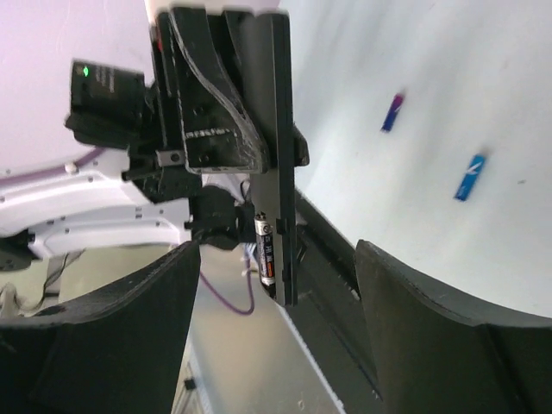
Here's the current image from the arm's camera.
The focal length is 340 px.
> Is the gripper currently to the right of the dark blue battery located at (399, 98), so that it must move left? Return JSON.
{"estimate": false}
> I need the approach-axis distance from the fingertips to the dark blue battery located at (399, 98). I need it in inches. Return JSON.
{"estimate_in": 9.9}
